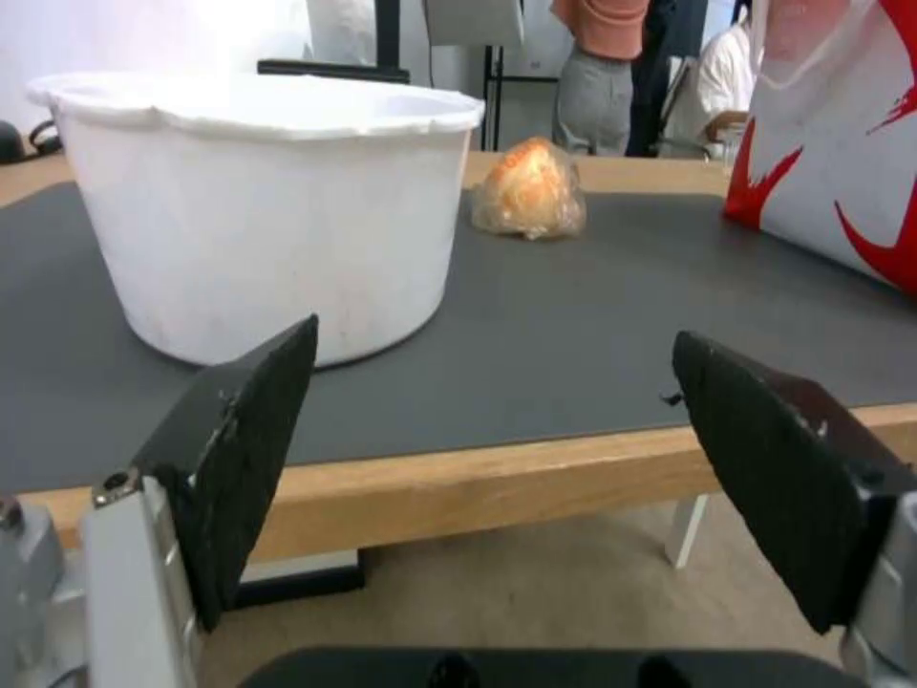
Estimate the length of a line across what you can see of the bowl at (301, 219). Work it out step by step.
Physical size ≈ 18.6 cm
Edges: (89, 217), (455, 222)
Apparent size = sqrt((455 - 89)^2 + (222 - 217)^2) = 366 px
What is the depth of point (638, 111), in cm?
229.9
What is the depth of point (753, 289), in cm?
38.1
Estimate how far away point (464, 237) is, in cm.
42.5
